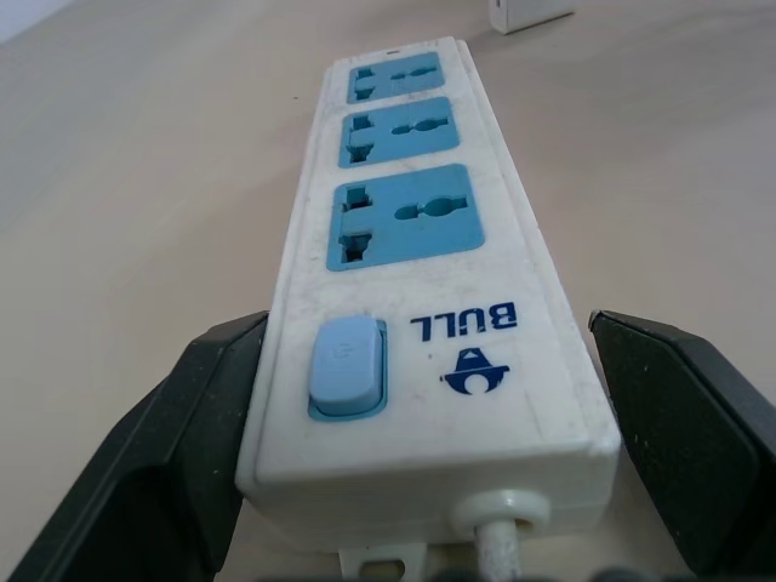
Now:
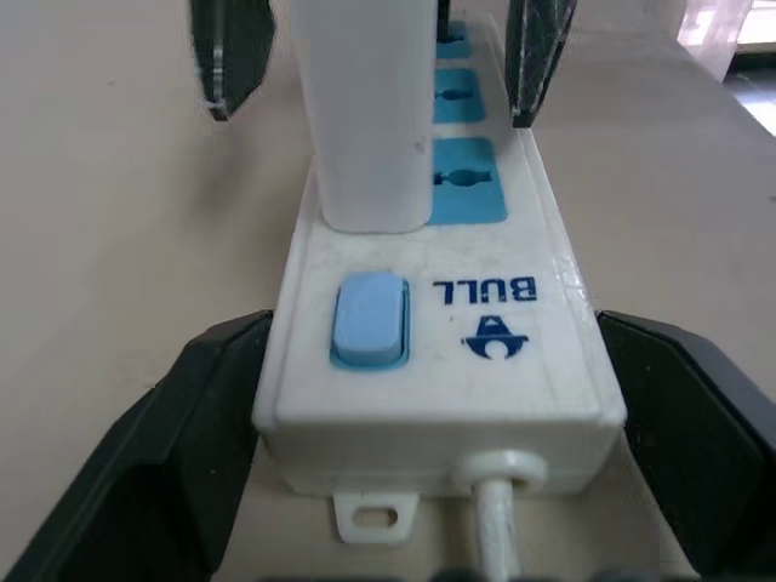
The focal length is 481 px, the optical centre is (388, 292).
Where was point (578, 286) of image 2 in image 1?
moved
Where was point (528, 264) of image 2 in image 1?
moved
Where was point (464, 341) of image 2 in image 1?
moved
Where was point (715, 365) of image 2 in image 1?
on the gripper
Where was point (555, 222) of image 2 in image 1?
moved
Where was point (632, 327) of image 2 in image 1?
on the gripper
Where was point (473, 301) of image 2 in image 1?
moved
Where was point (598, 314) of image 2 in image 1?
on the gripper
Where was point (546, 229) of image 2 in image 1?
moved
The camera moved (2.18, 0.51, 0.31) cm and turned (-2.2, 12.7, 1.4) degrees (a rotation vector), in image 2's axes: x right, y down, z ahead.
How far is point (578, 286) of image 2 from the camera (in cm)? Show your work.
Match in image 1: it moved, so can't triangulate
Estimated depth: about 8.5 cm
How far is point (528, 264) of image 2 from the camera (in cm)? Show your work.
Match in image 1: it moved, so can't triangulate
Estimated depth: about 8.8 cm
